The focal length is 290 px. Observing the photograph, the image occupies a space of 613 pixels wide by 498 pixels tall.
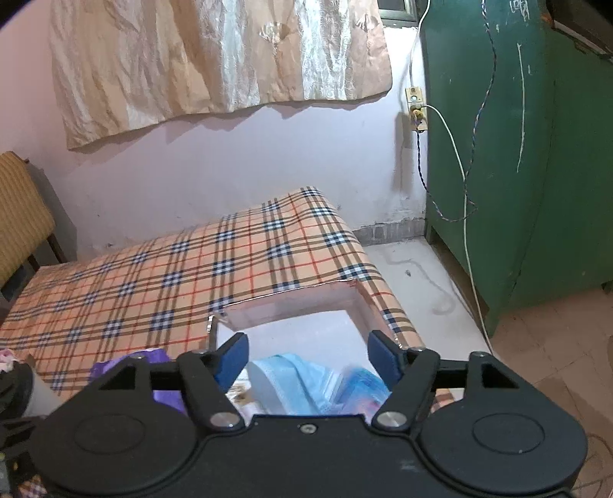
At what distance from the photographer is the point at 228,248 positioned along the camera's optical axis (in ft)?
1.667

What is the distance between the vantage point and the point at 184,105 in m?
0.797

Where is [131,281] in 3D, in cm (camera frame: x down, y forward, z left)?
(2.3, 46.9, 33.4)

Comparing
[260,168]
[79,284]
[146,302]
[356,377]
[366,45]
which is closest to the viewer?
[356,377]

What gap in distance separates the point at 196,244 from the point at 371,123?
30.30 inches

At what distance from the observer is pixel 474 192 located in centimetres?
70.4

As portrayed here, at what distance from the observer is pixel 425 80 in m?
0.815

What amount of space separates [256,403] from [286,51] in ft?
3.241

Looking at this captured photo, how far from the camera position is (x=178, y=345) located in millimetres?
344

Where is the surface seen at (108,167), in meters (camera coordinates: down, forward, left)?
(-0.414, 0.911, 0.818)

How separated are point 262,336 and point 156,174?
944 mm

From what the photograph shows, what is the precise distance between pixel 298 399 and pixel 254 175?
938mm

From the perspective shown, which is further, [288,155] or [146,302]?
[288,155]

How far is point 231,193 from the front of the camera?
3.442 ft

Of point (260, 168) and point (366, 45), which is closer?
point (366, 45)

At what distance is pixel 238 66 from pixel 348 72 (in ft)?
1.208

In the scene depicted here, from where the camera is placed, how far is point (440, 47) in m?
0.630

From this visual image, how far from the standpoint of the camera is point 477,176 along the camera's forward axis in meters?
0.673

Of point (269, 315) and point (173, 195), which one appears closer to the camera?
point (269, 315)

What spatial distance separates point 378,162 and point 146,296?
36.28 inches

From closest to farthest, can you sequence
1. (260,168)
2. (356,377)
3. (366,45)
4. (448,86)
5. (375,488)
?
(375,488) → (356,377) → (448,86) → (366,45) → (260,168)

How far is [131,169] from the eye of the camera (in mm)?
935

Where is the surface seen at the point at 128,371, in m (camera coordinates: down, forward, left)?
(0.032, 0.073, 0.057)
